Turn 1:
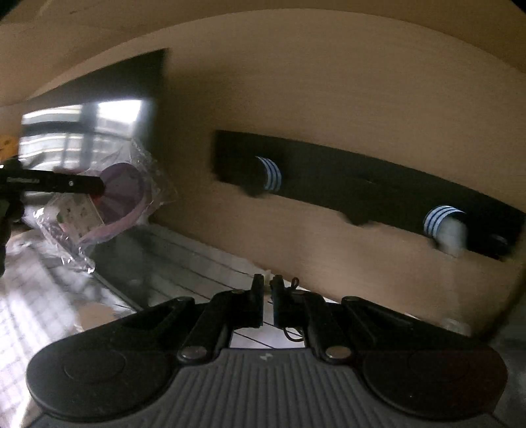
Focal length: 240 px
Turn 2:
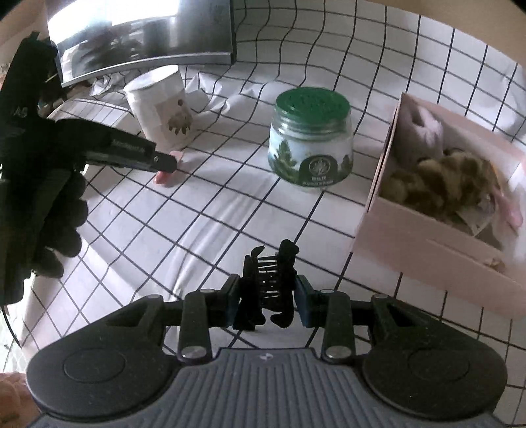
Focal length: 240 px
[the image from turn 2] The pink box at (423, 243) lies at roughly 0.143 meters from the camera.
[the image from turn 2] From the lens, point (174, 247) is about 0.212 meters away.
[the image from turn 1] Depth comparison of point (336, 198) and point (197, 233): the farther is point (197, 233).
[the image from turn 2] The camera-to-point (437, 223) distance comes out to 0.126 meters.
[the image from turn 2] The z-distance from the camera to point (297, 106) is 0.185 meters.
